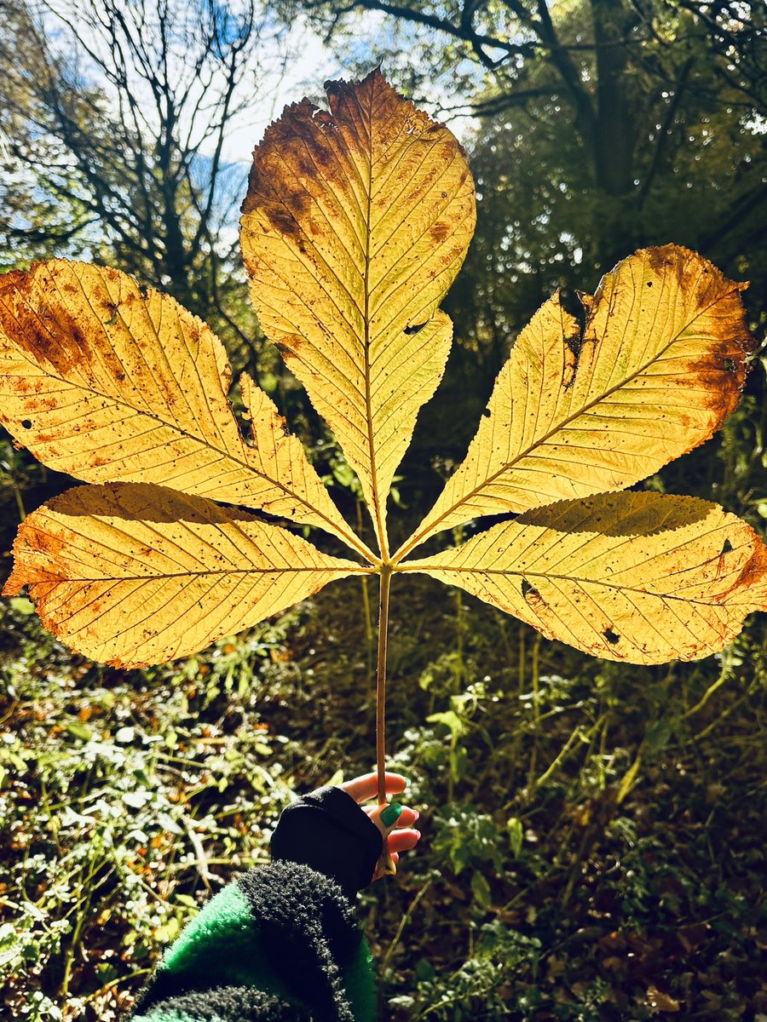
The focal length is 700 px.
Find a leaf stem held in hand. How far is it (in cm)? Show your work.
Location: (382, 705)
Edge pixels: (382, 564), (382, 874)
Size in pixels = 874 - 564 = 310 px
Actual size ~ 17.7 cm
Distance = focal length * actual size / size in pixels = 700 * 17.7 / 310 = 40.0 cm
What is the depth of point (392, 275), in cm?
32.9
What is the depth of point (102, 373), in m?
0.32
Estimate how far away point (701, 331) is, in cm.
32.6
